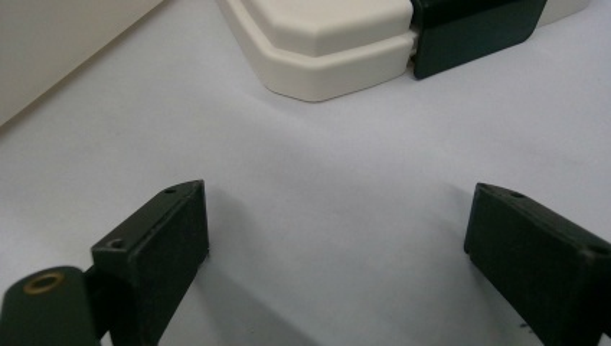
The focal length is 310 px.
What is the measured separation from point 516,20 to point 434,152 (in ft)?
0.23

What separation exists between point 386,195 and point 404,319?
3.9 cm

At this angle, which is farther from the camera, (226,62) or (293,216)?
(226,62)

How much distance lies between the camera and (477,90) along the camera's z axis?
129mm

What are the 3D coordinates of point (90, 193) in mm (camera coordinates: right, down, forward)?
(-76, 7, 110)

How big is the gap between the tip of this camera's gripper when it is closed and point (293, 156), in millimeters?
20

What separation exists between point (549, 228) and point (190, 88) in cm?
12.8

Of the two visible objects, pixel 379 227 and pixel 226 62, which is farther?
pixel 226 62

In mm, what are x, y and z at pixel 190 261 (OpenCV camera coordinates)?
(-28, 22, 78)

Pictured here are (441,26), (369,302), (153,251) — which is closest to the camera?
(153,251)

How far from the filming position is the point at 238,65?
13.7 centimetres

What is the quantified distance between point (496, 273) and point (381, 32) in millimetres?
87

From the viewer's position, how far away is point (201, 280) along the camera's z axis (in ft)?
0.31

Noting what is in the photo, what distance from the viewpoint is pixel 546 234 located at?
0.206ft

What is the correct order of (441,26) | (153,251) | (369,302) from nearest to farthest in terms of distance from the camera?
(153,251) → (369,302) → (441,26)

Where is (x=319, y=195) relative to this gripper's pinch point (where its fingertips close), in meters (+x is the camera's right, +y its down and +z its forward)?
(-0.004, -0.001, -0.004)

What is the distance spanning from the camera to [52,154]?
0.12 metres

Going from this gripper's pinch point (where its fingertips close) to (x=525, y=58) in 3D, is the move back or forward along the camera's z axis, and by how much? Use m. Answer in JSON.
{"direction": "forward", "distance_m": 0.024}

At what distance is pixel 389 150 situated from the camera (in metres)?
0.12

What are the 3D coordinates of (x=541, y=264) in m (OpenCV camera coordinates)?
(0.049, 0.019, 0.064)

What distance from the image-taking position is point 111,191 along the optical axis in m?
0.11

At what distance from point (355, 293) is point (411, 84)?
0.09 m

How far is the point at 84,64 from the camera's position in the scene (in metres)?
0.14

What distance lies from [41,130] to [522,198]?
16.6cm

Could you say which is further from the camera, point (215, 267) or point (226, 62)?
point (226, 62)

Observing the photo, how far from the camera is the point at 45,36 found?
0.379 ft

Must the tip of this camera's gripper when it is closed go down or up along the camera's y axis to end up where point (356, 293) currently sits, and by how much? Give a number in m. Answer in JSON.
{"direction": "down", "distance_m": 0.028}
